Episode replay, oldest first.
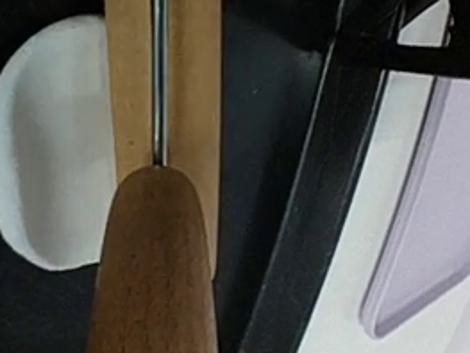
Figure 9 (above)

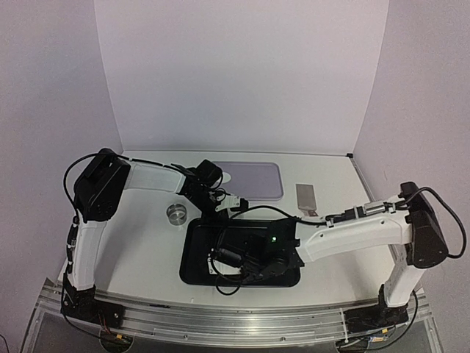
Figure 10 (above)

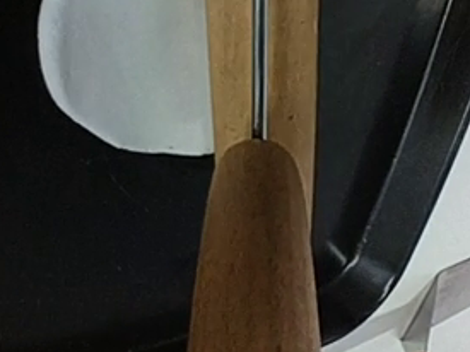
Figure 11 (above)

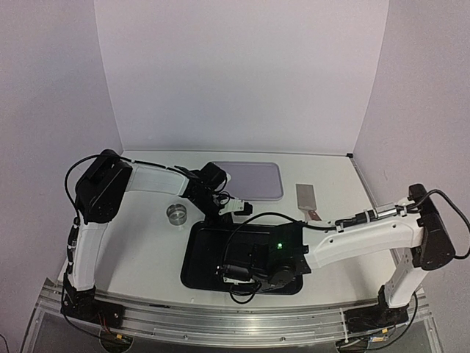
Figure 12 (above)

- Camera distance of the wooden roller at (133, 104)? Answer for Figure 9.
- Close to 149 mm.
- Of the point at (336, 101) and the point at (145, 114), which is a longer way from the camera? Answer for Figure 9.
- Probably the point at (336, 101).
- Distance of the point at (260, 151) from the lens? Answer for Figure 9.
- Estimated at 255 mm.
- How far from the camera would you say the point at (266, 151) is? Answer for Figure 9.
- About 259 mm.
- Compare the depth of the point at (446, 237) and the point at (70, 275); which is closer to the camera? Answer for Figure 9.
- The nearer one is the point at (70, 275).
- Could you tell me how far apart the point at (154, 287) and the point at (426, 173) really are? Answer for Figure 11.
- I'd say 141 mm.
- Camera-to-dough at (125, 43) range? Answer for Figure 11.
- About 161 mm from the camera.
